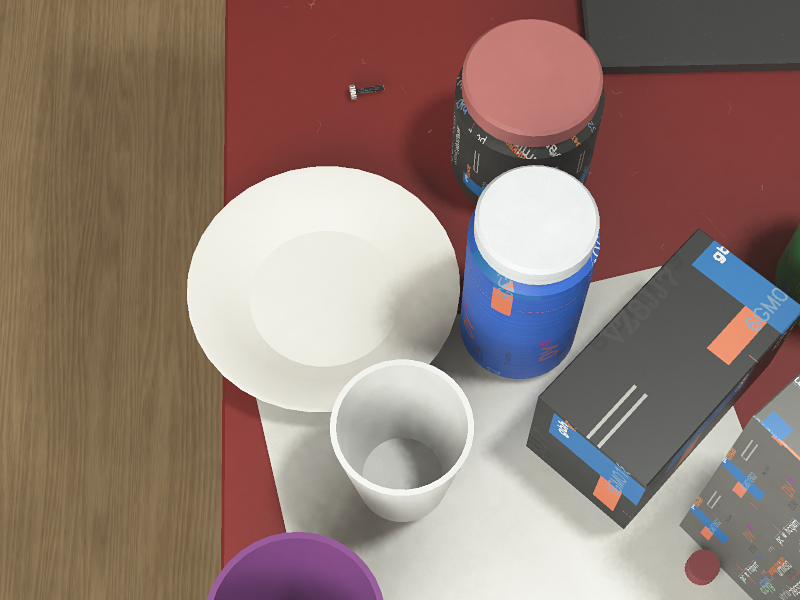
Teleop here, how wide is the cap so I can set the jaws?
0.019 m.
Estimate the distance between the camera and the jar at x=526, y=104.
0.732 m.
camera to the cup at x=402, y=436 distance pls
0.744 m.
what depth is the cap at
0.707 m.
